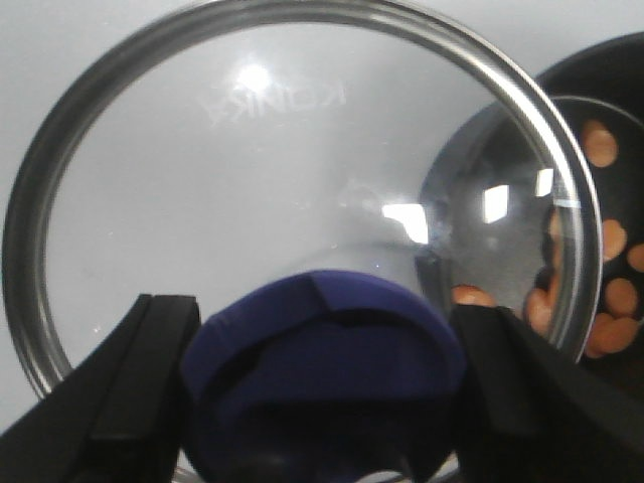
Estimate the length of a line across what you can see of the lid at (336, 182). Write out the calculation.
True size ≈ 17.7 cm
Edge pixels: (10, 205), (583, 165)
Size in pixels = √((583 − 10)² + (205 − 165)²) = 574 px
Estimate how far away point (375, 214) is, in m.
0.282
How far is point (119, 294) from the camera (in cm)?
28.1
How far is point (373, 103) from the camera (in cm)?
27.6
